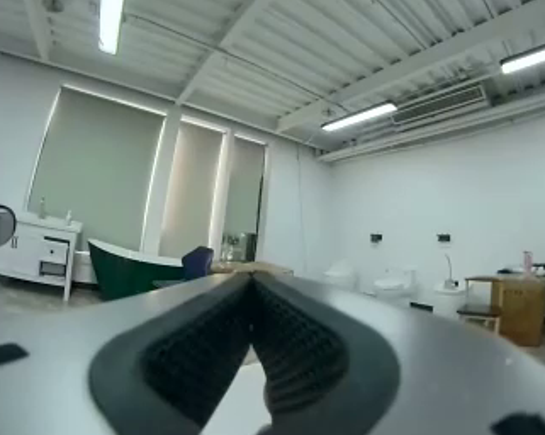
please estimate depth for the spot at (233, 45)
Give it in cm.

233

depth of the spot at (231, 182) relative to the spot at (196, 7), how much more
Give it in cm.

257

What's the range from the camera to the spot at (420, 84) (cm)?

278

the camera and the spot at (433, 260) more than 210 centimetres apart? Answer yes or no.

yes

